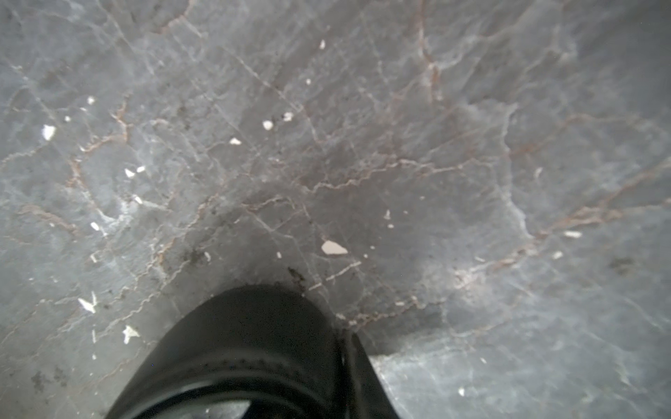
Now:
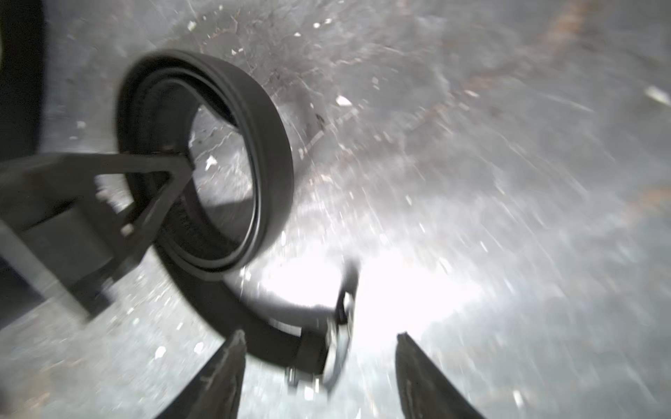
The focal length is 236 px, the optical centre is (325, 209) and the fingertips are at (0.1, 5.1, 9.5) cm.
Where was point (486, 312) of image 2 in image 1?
out of view
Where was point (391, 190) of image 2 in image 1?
[433, 380]
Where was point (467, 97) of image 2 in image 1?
[562, 239]
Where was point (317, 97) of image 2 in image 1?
[287, 242]
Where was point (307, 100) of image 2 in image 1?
[271, 247]
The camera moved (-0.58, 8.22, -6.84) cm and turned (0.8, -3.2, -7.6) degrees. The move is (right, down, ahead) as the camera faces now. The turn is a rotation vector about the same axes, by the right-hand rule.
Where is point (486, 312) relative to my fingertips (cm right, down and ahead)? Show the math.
Same point in image 1: out of view, so can't triangulate
Estimated depth ≈ 16.0 cm
Right of the camera ≈ 11.0 cm
Down from the camera ≈ 6.5 cm
From the fingertips = (right, down, depth) − fingertips = (11.0, 6.5, 16.0) − (0.1, 5.1, 9.5) = (10.9, 1.4, 6.5) cm
Between the fingers? no
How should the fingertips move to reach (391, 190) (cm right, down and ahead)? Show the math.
Same point in image 1: (433, 380)
Lens distortion: small
Without the rotation = (433, 380) rotated by (-0.8, 3.2, 7.6) degrees = (426, 404)
Disparity in y = 404 − 190 = 214 px
Pixels from centre = 404 − 209 = 195 px
Depth = (focal length × move down − pixels from centre × move ahead) ÷ disparity = (236 × 8.22 − 195 × (-6.84)) ÷ 214 = (1939.92 − (-1333.8)) ÷ 214 = 3273.72 ÷ 214 = 15.3 cm
Right of the camera = (x − centre x) × depth ÷ focal length = (391 − 325) × 15.3 ÷ 236 = 4.3 cm
Down from the camera = (y − centre y) × depth ÷ focal length = (190 − 209) × 15.3 ÷ 236 = -1.2 cm
From the fingertips = (right, down, depth) − fingertips = (4.3, -1.2, 15.3) − (0.1, 5.1, 9.5) = (4.2, -6.3, 5.8) cm
Between the fingers? no
